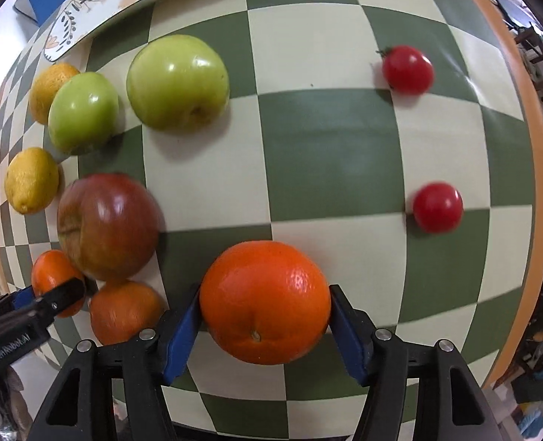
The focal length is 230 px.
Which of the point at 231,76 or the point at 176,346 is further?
the point at 231,76

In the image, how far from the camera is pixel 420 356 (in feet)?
0.192

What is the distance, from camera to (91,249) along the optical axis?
0.296 feet

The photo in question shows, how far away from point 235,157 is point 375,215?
7.8 centimetres

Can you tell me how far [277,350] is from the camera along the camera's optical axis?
0.085m

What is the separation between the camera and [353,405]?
13.3 cm

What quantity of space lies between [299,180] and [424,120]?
0.081 meters

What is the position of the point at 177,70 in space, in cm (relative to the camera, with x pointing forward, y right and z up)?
(7.5, -3.8, 6.3)

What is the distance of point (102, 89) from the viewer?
0.089 meters

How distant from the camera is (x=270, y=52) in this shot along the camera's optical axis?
0.102 m

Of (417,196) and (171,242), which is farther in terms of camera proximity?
(171,242)

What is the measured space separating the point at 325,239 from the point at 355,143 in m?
0.052

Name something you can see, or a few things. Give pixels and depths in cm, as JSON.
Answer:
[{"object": "loose orange", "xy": [126, 310], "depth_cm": 10.2}]

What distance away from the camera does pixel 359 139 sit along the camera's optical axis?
0.345 ft

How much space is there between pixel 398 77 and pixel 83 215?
0.566ft

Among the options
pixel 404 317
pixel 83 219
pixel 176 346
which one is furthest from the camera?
pixel 404 317

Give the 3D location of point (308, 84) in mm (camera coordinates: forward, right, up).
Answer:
(103, 20, 71)

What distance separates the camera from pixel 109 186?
9.6cm
